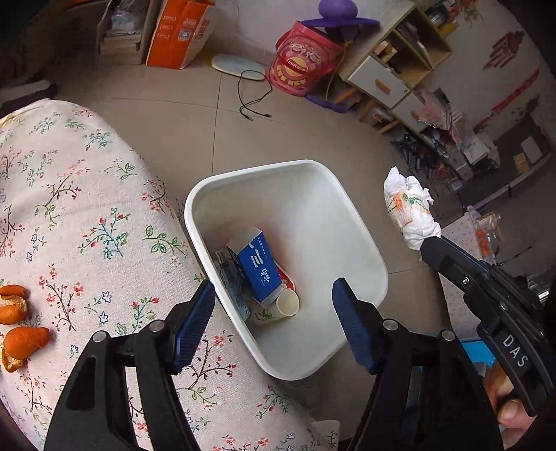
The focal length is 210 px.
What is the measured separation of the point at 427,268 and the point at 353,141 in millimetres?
748

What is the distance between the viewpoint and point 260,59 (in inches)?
34.75

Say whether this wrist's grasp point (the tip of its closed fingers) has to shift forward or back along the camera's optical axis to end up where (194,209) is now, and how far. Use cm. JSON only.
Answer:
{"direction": "forward", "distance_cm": 6.3}

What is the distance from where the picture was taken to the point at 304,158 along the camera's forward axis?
717 mm

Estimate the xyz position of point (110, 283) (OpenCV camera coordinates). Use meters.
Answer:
(-0.132, 0.043, 0.132)

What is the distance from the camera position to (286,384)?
394 mm

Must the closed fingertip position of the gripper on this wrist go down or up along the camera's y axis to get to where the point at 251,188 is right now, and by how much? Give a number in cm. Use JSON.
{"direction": "up", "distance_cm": 8.5}

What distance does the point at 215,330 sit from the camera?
0.520ft

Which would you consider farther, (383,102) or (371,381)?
(383,102)

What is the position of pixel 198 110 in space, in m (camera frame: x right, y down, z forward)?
(-0.245, -0.394, 0.594)

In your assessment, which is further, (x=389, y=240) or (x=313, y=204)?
(x=389, y=240)

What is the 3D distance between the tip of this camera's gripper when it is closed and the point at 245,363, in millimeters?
87

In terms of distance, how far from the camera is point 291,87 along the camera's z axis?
33.17 inches

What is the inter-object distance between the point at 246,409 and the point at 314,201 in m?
0.29

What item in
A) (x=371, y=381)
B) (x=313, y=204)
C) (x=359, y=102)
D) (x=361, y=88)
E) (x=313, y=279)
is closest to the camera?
(x=313, y=204)

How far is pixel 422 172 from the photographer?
4.489ft

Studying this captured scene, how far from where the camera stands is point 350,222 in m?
0.30

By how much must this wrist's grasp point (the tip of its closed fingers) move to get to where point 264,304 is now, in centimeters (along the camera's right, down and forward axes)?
(-1.5, 9.4, 22.3)

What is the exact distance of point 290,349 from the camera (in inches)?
9.08

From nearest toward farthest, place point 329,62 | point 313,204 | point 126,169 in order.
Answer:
point 126,169
point 313,204
point 329,62

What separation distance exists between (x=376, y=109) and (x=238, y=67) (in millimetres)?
818

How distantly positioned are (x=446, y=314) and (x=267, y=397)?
1245 millimetres

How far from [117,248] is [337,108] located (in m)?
1.21

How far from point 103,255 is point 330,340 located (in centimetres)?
24.0

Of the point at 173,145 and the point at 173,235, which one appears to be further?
the point at 173,145

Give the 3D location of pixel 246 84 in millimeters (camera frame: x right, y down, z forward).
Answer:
(-119, -632, 766)

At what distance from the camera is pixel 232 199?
24.4cm
